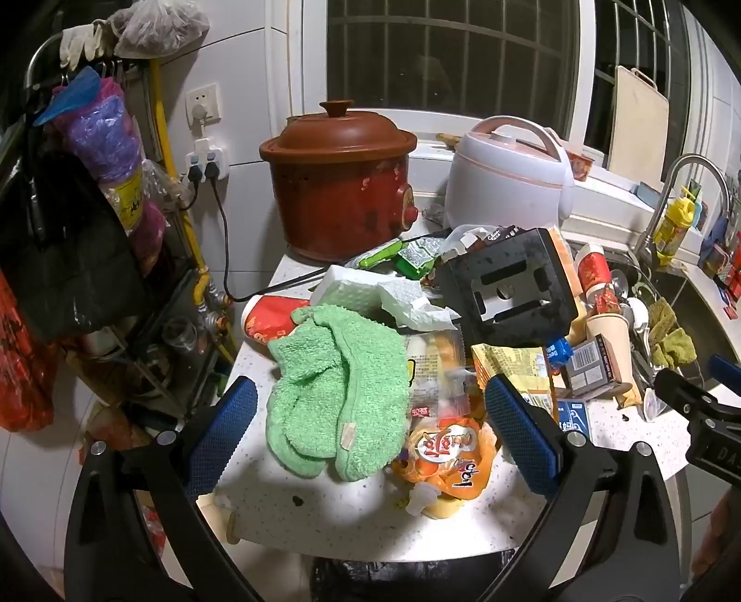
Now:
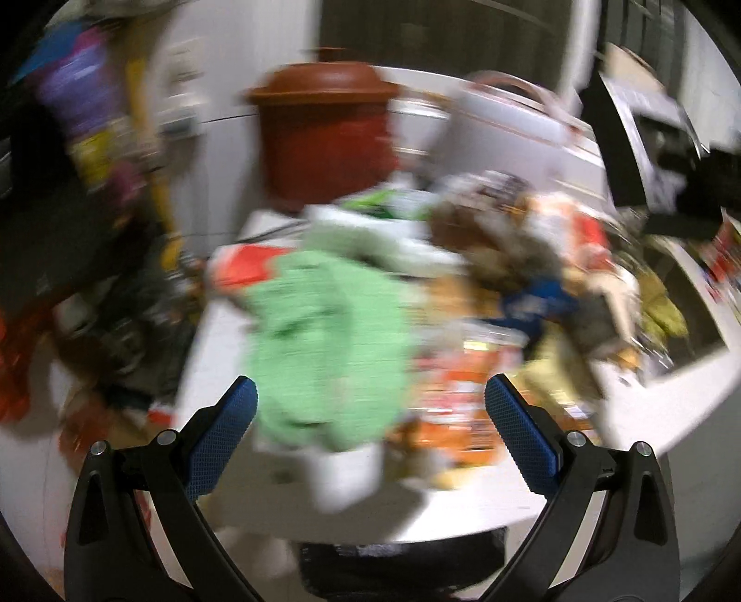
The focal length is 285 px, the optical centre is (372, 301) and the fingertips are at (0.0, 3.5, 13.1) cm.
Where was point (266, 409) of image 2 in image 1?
[281, 444]
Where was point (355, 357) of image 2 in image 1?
[358, 405]
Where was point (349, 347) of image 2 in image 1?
[354, 397]
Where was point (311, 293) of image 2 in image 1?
[324, 349]
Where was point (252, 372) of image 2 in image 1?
[271, 411]
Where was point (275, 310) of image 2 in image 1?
[292, 362]
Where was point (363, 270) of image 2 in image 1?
[370, 327]
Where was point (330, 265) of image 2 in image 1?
[342, 323]
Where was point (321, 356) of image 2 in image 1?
[331, 402]
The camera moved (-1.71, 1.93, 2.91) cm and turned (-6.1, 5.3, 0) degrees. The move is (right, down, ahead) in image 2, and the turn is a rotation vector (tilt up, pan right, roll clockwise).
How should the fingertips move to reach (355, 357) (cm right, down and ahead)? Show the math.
In image 1: (358, 405)
Lens distortion: small
With the camera's turn undone = (358, 405) rotated by (6.1, -5.3, 0) degrees = (332, 373)
Parallax in x = 332 - 355 = -23 px
Pixels from centre = 332 - 372 = -40 px
Depth = (focal length * move right - pixels from centre * move ahead) / parallax = (285 * (-1.71) - (-40) * 2.91) / (-23) = (-487.35 - (-116.4)) / (-23) = -370.95 / (-23) = 16.1 cm
Right of the camera = (x - centre x) * depth / focal length = (355 - 372) * 16.1 / 285 = -1.0 cm
Down from the camera = (y - centre y) * depth / focal length = (357 - 301) * 16.1 / 285 = 3.2 cm
Offset = (right, down, depth) - fingertips = (-1.0, 3.2, 16.1) - (0.0, 3.5, 13.1) = (-1.0, -0.3, 3.0) cm
If I closed now, would that point be between the fingertips? no
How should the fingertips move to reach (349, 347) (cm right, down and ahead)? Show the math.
In image 1: (354, 397)
Lens distortion: small
With the camera's turn undone = (354, 397) rotated by (6.1, -5.3, 0) degrees = (328, 365)
Parallax in x = 328 - 349 = -21 px
Pixels from centre = 328 - 372 = -44 px
Depth = (focal length * move right - pixels from centre * move ahead) / parallax = (285 * (-1.71) - (-44) * 2.91) / (-21) = (-487.35 - (-128.04)) / (-21) = -359.31 / (-21) = 17.1 cm
Right of the camera = (x - centre x) * depth / focal length = (349 - 372) * 17.1 / 285 = -1.4 cm
Down from the camera = (y - centre y) * depth / focal length = (347 - 301) * 17.1 / 285 = 2.8 cm
Offset = (right, down, depth) - fingertips = (-1.4, 2.8, 17.1) - (0.0, 3.5, 13.1) = (-1.4, -0.7, 4.0) cm
If I closed now, would that point be between the fingertips? no
